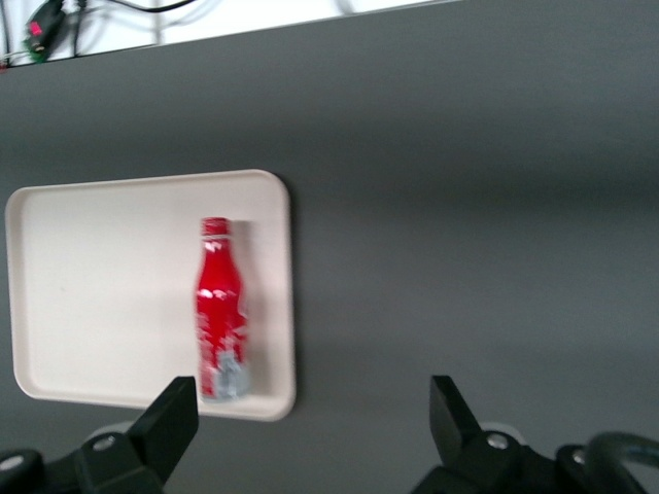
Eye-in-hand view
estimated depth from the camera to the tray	488 millimetres
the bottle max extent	192 millimetres
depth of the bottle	406 millimetres
